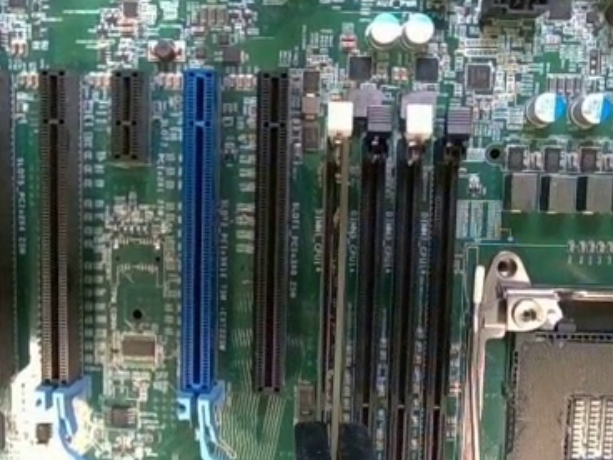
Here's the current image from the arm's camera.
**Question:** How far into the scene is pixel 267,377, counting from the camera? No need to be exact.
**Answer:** Somewhere near 0.18 m.

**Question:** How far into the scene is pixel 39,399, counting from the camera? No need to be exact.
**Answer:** Somewhere near 0.18 m.

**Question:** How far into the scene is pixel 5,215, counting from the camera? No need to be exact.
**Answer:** Somewhere near 0.18 m.

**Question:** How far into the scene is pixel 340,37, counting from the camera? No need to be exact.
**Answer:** Somewhere near 0.19 m.

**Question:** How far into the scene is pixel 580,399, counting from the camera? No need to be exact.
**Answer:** Somewhere near 0.19 m.

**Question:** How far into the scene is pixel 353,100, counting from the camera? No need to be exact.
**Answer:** Somewhere near 0.18 m.

